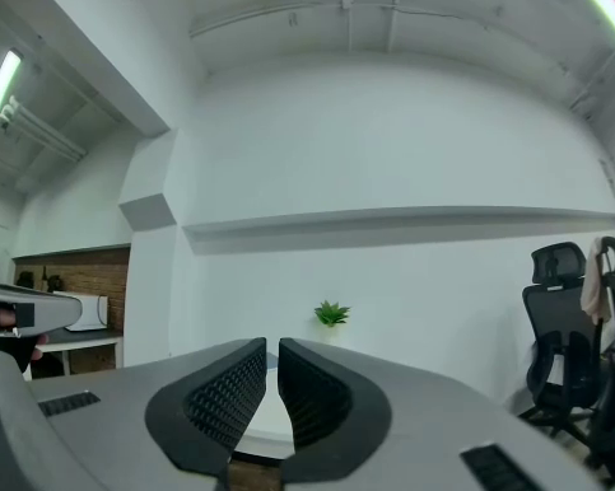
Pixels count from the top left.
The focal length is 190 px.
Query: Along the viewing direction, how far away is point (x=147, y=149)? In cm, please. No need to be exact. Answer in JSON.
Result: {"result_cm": 85}
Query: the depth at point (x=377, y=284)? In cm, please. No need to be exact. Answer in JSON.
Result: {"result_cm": 92}
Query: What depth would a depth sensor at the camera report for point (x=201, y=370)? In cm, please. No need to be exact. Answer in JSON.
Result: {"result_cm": 6}
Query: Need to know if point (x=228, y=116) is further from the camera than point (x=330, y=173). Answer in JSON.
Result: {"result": true}
